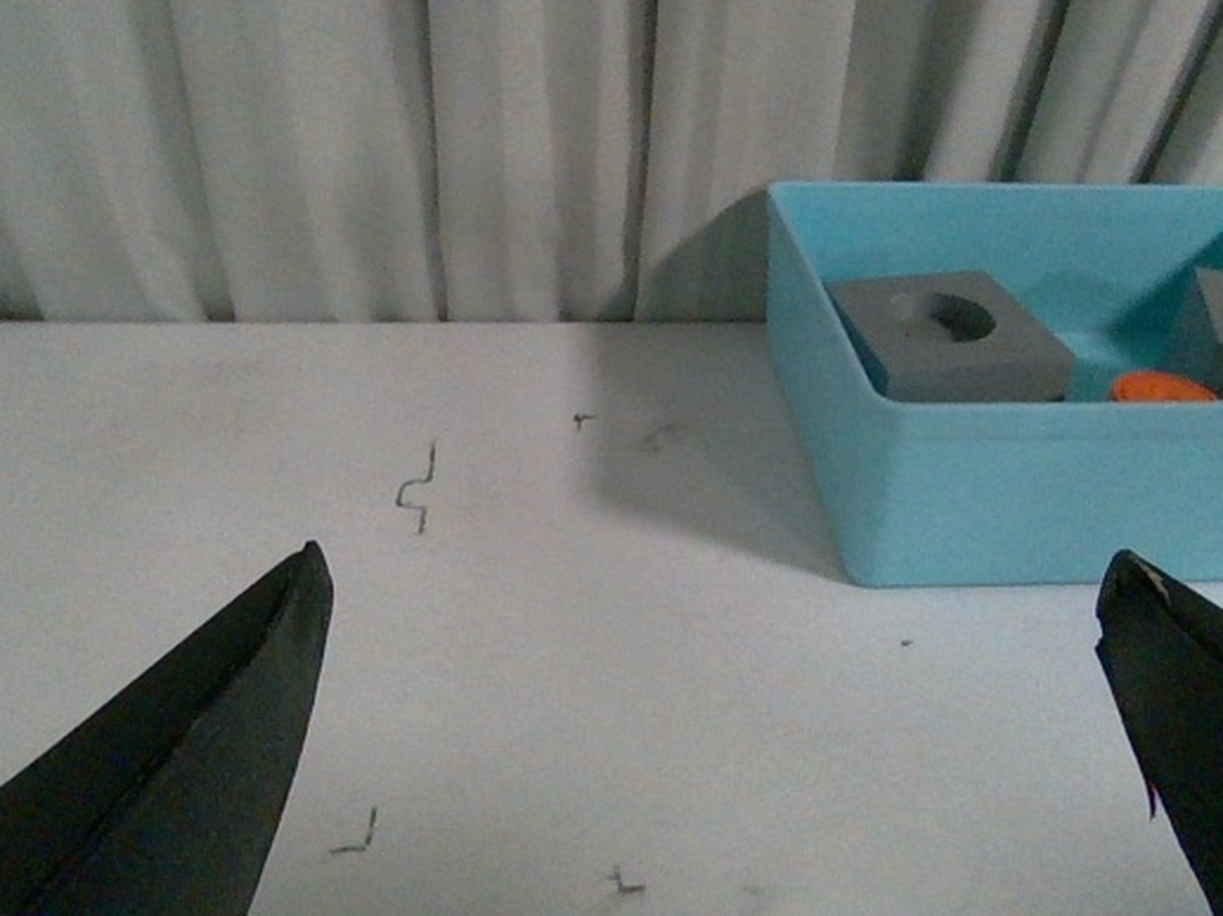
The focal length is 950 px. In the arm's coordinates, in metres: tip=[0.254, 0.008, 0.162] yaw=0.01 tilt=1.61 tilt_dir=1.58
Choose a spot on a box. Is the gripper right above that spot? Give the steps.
Box: pixel (1039, 479)
Spot straight below the gripper: below the picture
Gap right in the picture ≈ 0.170 m
Gap up in the picture ≈ 0.233 m
Picture right, in the arm's axes = (cos(yaw), sin(yaw)) = (cos(0.01), sin(0.01)) = (1.000, 0.010)
Picture up, in the arm's axes = (-sin(yaw), cos(yaw)) = (-0.010, 1.000)
Move = gap right * picture right + gap up * picture up = 0.170 * (1.000, 0.010) + 0.233 * (-0.010, 1.000) = (0.168, 0.235) m
New position = tip + move = (0.254, 0.008) + (0.168, 0.235) = (0.422, 0.243) m
Length of the move = sqrt(0.168^2 + 0.235^2) = 0.289 m
Lined up (within 0.02 m)? 0.289 >= 0.02, so no
